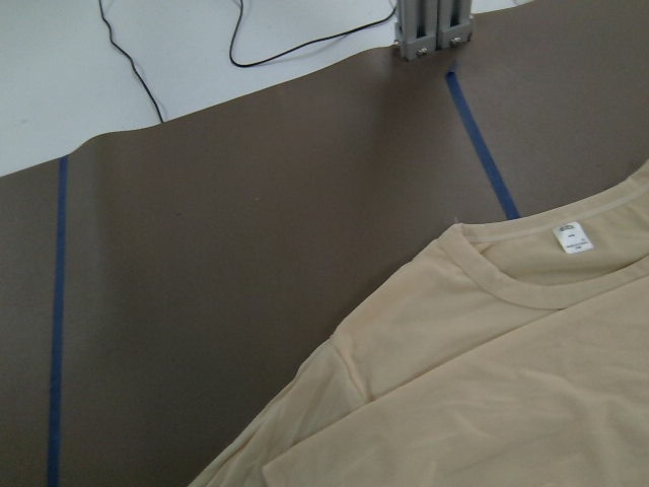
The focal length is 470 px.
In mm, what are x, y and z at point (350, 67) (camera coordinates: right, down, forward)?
(25, -174, 468)

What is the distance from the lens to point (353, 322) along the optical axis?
1.190ft

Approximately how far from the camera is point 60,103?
0.692 m

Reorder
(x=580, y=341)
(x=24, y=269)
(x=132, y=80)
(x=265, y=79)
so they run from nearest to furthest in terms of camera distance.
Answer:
(x=580, y=341) → (x=24, y=269) → (x=265, y=79) → (x=132, y=80)

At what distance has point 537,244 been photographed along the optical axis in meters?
0.359

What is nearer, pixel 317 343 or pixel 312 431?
pixel 312 431

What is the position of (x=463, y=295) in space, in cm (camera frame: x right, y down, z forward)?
(10.4, 4.1, 35.4)

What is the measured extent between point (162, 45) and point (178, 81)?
0.087m

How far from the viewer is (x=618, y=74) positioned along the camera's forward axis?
406 mm

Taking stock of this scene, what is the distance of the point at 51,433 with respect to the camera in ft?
1.227

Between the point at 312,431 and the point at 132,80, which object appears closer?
the point at 312,431

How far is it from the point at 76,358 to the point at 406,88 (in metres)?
0.380

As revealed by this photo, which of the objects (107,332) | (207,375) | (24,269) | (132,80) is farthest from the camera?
(132,80)

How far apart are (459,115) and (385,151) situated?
0.243 ft

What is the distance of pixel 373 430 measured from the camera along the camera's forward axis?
328 millimetres

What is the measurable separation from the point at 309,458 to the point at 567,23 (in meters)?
0.442

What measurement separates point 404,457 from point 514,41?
37.9cm

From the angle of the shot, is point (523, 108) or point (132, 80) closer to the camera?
point (523, 108)

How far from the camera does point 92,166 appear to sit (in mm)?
483

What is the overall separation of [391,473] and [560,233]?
0.215 meters

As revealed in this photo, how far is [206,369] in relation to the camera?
371 millimetres

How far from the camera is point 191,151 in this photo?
46.6cm

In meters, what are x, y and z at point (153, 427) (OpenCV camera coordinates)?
(-0.132, 0.143, 0.360)
